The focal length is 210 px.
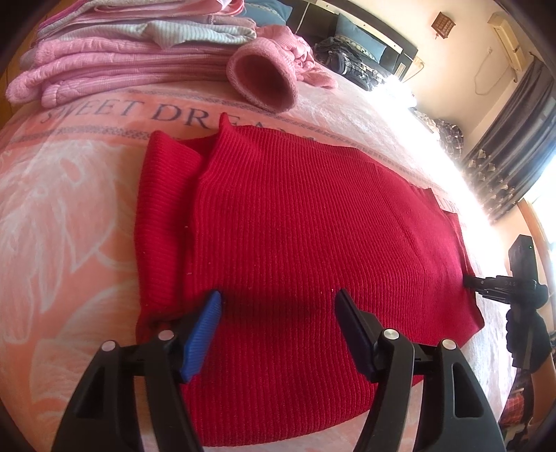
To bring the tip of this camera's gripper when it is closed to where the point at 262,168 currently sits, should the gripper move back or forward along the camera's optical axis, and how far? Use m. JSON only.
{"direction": "forward", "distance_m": 0.051}

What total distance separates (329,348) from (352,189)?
15.3 cm

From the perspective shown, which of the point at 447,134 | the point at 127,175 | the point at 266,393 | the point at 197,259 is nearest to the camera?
the point at 266,393

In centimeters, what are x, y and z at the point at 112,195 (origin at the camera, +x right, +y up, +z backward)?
(-12.8, 3.2, -12.7)

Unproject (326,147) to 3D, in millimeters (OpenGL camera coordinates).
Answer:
(60, 107, -238)

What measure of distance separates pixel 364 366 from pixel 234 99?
0.328m

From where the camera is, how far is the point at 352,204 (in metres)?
0.189

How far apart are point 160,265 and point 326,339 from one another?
0.356 ft

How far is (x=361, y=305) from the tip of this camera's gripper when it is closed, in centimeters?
6.1

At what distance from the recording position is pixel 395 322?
14.1cm

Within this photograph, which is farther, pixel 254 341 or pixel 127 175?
pixel 127 175

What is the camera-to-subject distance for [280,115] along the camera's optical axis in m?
0.277

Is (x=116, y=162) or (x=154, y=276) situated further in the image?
(x=116, y=162)

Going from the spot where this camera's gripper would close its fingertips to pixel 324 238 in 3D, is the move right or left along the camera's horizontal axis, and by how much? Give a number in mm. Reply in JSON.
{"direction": "right", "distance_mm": 35}

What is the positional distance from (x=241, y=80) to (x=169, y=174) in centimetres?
20.3

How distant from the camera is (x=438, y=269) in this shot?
0.189 m

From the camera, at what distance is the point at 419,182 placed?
37.3 centimetres

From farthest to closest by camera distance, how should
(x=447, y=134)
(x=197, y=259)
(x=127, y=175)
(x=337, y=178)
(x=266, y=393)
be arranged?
(x=447, y=134) → (x=337, y=178) → (x=127, y=175) → (x=197, y=259) → (x=266, y=393)

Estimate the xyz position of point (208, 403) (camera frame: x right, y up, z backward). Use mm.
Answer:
(-35, -86, -81)

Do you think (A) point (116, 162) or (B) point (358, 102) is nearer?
(A) point (116, 162)

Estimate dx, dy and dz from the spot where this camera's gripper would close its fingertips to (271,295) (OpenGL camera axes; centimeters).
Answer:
(-0.3, 0.1, 1.0)

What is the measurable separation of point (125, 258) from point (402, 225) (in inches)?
9.88

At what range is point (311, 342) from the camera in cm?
11.5

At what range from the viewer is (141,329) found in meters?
0.091

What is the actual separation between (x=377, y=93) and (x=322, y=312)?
131.8cm

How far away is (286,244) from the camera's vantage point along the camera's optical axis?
0.142 m

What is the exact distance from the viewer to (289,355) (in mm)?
108
